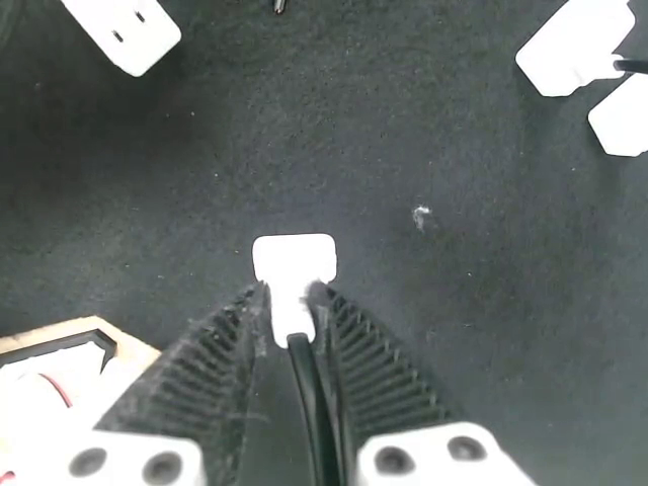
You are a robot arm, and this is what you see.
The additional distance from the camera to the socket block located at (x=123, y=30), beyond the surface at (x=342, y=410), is 0.116m.
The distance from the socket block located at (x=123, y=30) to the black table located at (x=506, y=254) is 0.228m.
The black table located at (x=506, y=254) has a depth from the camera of 0.265m.
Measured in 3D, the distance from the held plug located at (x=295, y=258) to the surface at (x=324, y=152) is 0.107m.
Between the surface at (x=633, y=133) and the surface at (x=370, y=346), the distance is 0.219m.
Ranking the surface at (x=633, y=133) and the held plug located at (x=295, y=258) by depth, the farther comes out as the surface at (x=633, y=133).
